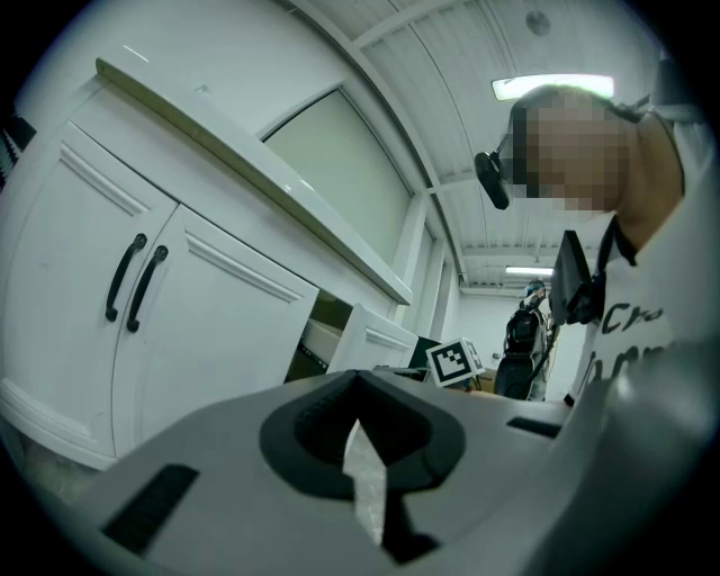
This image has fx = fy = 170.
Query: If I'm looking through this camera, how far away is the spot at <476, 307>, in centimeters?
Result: 371.8
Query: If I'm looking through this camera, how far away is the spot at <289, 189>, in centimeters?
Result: 24.3
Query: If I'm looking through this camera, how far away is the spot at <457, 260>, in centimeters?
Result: 338.7
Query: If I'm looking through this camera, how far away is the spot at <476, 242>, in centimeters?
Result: 288.0
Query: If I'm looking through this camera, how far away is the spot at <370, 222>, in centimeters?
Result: 153.1
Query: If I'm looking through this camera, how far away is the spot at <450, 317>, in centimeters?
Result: 330.2
